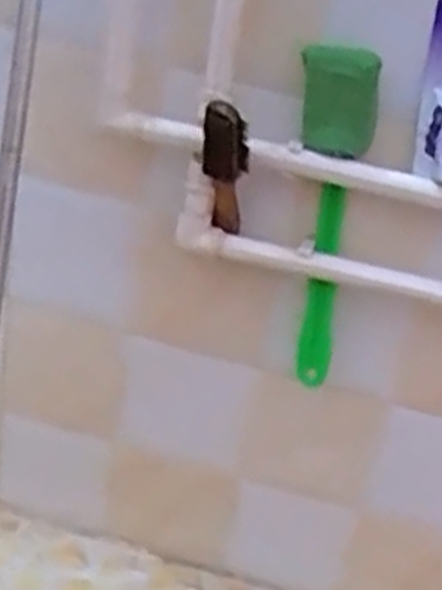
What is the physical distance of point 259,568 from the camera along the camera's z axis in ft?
3.709

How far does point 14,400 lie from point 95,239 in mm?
254

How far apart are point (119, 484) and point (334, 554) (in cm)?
26.8

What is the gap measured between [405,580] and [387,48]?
0.605 metres

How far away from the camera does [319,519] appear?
1.091m

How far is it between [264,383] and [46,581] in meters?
0.347

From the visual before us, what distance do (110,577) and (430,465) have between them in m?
0.393

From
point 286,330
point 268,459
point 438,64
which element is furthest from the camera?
point 268,459

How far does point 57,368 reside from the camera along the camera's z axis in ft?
3.644

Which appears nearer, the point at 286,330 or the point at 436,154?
the point at 436,154

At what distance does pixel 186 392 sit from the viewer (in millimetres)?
1055

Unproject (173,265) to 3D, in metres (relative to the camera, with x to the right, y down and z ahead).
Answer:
(-0.048, -0.029, 0.975)

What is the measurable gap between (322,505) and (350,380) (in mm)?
182

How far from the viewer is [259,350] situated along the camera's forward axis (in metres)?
0.981

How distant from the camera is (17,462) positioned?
1169 mm

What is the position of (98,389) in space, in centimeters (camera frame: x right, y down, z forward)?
(-13.9, 10.9, 110.4)

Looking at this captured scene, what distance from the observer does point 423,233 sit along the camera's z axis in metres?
0.893

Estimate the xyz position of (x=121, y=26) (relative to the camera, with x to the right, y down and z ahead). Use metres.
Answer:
(-0.089, -0.242, 0.879)

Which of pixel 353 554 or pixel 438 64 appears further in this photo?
pixel 353 554

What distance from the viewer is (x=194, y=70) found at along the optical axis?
0.889 meters

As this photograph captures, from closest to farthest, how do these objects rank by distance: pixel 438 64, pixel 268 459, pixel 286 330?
pixel 438 64
pixel 286 330
pixel 268 459

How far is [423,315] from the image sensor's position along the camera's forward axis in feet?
3.007

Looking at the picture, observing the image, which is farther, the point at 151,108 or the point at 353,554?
the point at 353,554
